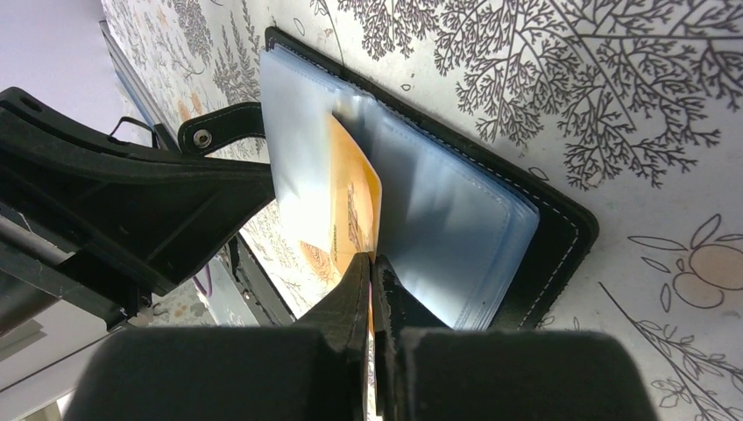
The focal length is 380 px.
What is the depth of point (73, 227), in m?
0.156
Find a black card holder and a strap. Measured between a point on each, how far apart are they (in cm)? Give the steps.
Black card holder: at (566, 234), depth ≈ 9.4 cm
Strap: at (230, 124), depth ≈ 19.9 cm
Offset in the image plane ≈ 13.4 cm
Depth offset = 19.9 - 9.4 = 10.5 cm
Distance = √(offset in the image plane² + depth offset²) = √(13.4² + 10.5²) = 17.0 cm
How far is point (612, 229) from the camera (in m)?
0.088
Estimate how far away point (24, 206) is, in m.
0.142
